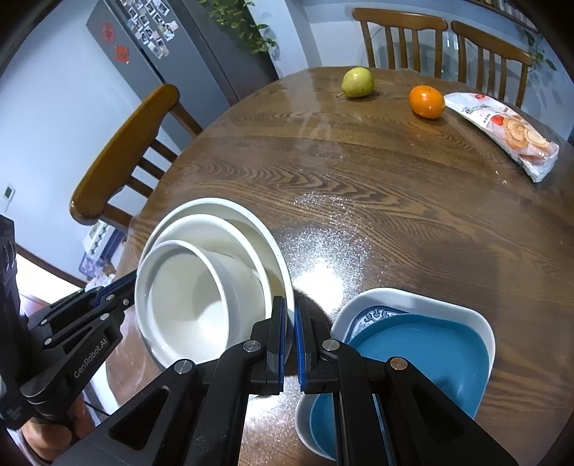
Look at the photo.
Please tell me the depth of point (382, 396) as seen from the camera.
6.0 cm

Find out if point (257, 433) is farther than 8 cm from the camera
Yes

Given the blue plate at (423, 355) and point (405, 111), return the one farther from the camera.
Point (405, 111)

